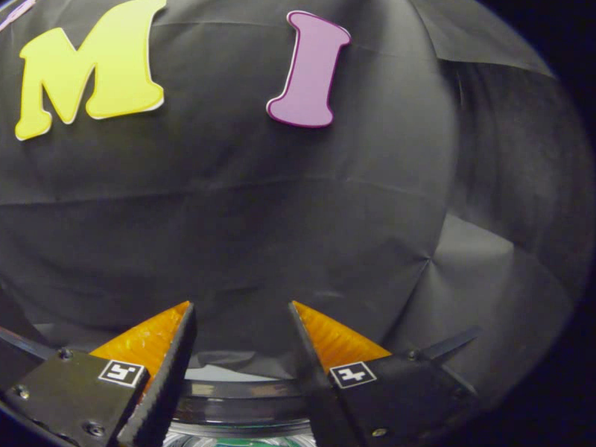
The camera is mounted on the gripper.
(1) From where this photo was taken, how far away is pixel column 163, row 126, in centimeters?
Solution: about 33.8 centimetres
(2) Pixel column 334, row 256 from pixel column 141, row 242, distance, in centimeters?
Solution: about 46.9 centimetres
(3) In this picture, how far from the camera is pixel column 334, row 256, in centimeters?
Solution: about 61.2 centimetres
(4) Can you measure pixel column 243, row 331 to pixel column 132, row 353, in centimeters?
Solution: about 72.2 centimetres
(5) What's the distance to pixel column 109, row 90 from the camera position, in centimeters?
Solution: about 25.3 centimetres
(6) Which would the camera see as farther away: pixel column 243, row 331 or pixel column 141, row 242?
Solution: pixel column 243, row 331
